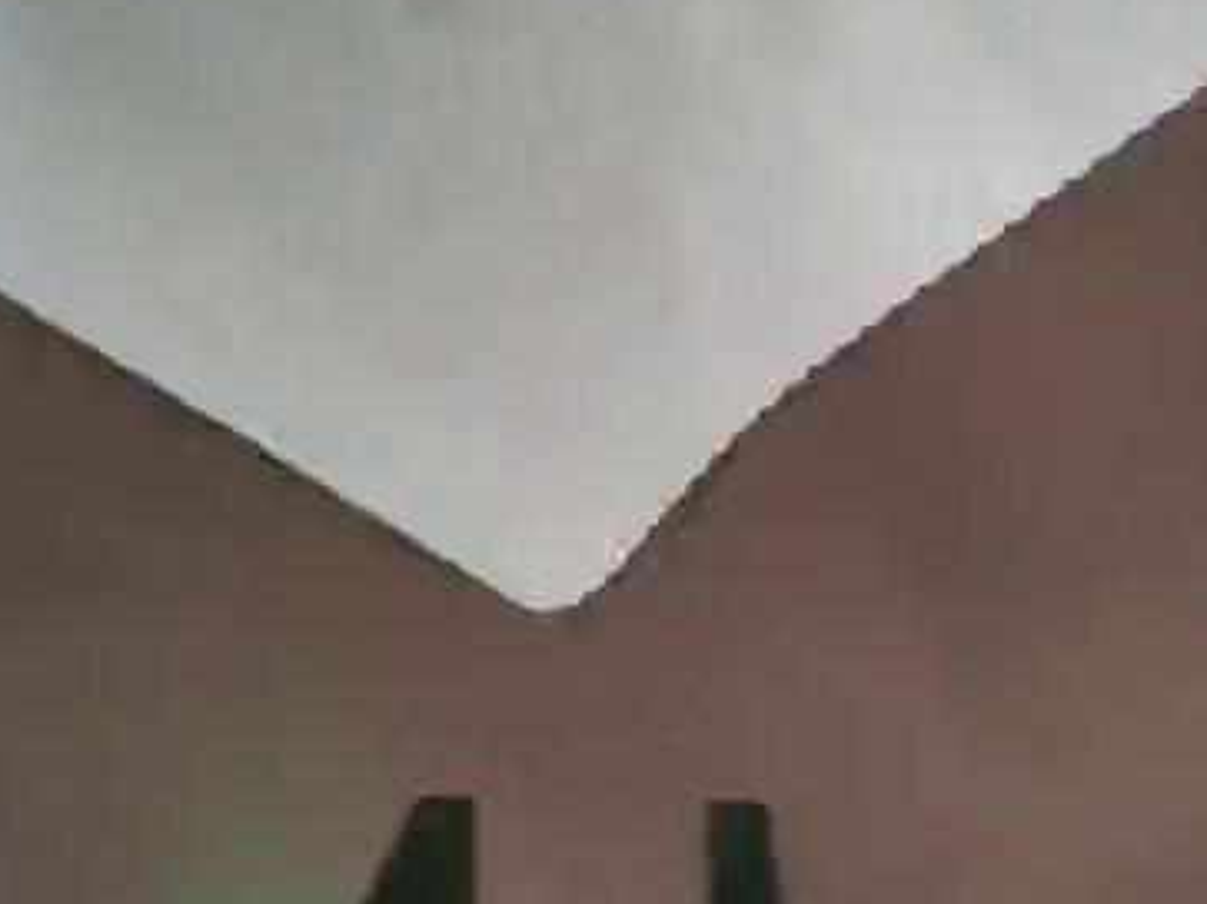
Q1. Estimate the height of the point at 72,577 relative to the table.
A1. 0.000 m

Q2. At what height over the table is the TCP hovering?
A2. 0.110 m

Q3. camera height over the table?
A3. 0.192 m

